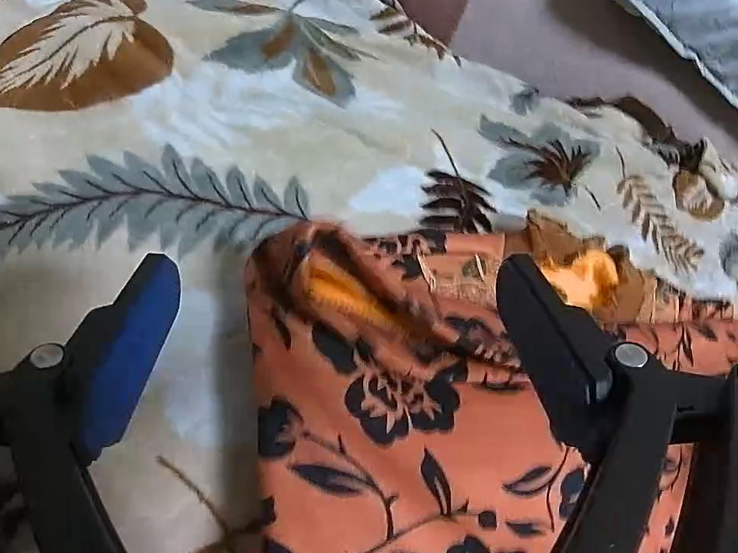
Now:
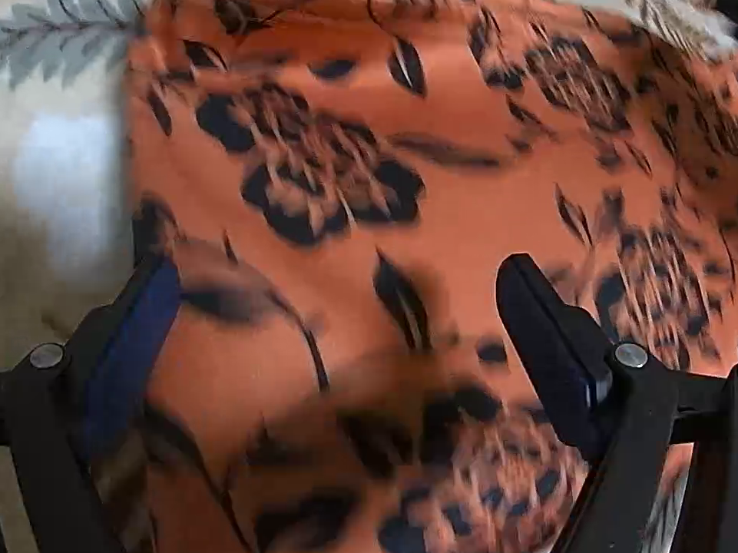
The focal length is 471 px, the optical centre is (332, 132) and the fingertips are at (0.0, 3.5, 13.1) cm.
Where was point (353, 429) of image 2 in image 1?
out of view
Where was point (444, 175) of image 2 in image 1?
[473, 392]
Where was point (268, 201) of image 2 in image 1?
[362, 412]
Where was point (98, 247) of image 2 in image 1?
[208, 414]
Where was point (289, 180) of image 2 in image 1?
[376, 396]
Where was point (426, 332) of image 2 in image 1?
[450, 505]
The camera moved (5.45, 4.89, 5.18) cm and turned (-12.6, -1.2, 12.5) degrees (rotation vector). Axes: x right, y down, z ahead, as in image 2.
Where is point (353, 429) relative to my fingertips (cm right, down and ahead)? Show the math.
Same point in image 1: out of view, so can't triangulate
Depth by eye ≈ 10.0 cm
Right of the camera ≈ 0.5 cm
Down from the camera ≈ 7.3 cm
From the fingertips = (right, down, depth) - fingertips = (0.5, 7.3, 10.0) - (0.0, 3.5, 13.1) = (0.5, 3.8, -3.1) cm
Is that point where the fingertips would close? no
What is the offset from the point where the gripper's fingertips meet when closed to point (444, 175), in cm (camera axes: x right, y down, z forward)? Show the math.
Same point in image 1: (473, 392)
Lens distortion: too large to triangulate
Depth by eye ≈ 16.4 cm
Right of the camera = (x - centre x) × depth / focal length = (444 - 332) × 16.4 / 471 = 3.9 cm
Down from the camera = (y - centre y) × depth / focal length = (175 - 132) × 16.4 / 471 = 1.5 cm
From the fingertips = (right, down, depth) - fingertips = (3.9, 1.5, 16.4) - (0.0, 3.5, 13.1) = (3.9, -2.0, 3.3) cm
Is that point where the fingertips would close? no
